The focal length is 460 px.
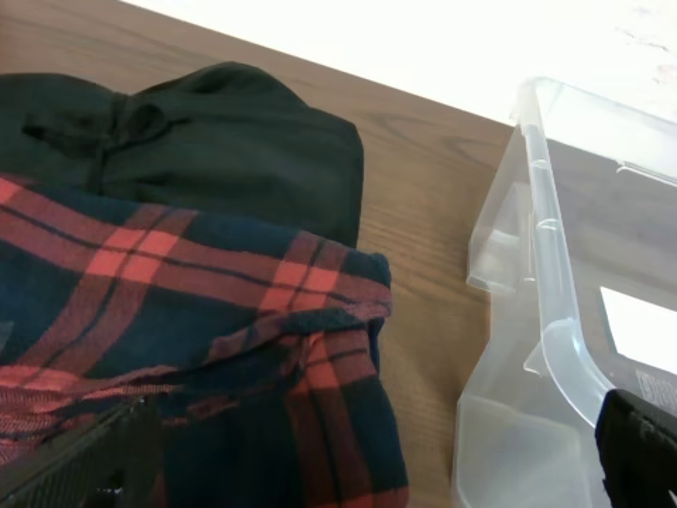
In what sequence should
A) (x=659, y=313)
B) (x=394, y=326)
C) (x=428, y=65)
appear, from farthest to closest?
(x=428, y=65), (x=659, y=313), (x=394, y=326)

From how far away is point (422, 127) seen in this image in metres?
0.52

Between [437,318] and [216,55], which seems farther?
[216,55]

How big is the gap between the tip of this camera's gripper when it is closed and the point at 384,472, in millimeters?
101

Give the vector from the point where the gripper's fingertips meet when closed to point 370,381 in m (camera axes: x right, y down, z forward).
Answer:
(0.008, 0.022, 0.104)

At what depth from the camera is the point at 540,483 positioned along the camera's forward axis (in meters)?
0.16

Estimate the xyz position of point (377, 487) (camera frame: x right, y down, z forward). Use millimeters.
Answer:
(15, 91, 177)

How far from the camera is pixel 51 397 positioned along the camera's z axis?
183 mm

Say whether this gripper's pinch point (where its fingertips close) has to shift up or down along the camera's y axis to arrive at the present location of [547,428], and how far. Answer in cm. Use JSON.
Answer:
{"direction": "down", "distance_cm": 2.7}

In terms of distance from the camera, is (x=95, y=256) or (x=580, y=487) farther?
(x=95, y=256)

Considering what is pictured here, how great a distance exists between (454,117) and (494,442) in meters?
0.46

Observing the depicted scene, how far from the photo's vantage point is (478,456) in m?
0.20

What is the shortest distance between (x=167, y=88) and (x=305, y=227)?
19.1 cm

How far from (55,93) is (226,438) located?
0.28 meters

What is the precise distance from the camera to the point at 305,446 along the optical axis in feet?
0.61

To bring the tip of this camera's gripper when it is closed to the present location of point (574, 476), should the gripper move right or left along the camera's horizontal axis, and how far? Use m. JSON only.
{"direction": "right", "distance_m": 0.073}

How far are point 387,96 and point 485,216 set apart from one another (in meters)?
0.28

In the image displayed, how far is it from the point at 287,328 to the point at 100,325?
0.08 metres

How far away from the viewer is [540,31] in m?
0.51

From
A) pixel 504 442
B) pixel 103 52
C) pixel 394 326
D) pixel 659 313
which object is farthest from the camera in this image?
pixel 103 52

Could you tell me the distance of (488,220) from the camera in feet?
1.08

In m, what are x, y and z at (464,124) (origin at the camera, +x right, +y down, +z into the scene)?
(0.156, -0.159, 0.555)

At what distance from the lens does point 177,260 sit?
225mm

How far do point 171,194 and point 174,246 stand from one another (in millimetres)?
59

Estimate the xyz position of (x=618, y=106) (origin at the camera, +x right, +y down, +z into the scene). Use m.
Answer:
(0.199, -0.105, 0.311)

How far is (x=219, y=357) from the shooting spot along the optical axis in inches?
7.95
